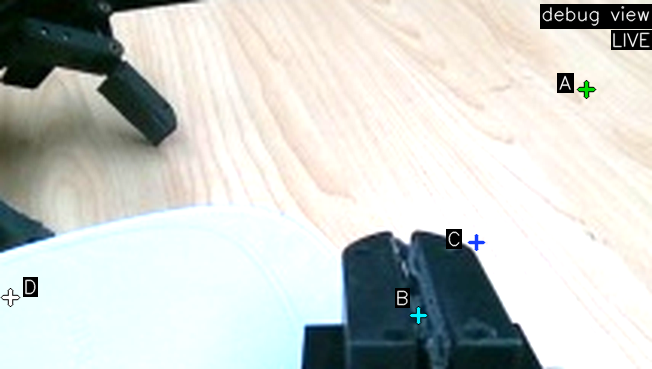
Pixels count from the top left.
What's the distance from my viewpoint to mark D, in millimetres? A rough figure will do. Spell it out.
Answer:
One hundred twenty-nine millimetres.
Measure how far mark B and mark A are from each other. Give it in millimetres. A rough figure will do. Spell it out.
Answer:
Three hundred thirty-nine millimetres.
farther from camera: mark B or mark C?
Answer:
Mark C.
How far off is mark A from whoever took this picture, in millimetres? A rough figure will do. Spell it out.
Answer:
Three hundred eighty-nine millimetres.
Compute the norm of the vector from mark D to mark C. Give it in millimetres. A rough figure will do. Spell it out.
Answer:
Two hundred ten millimetres.
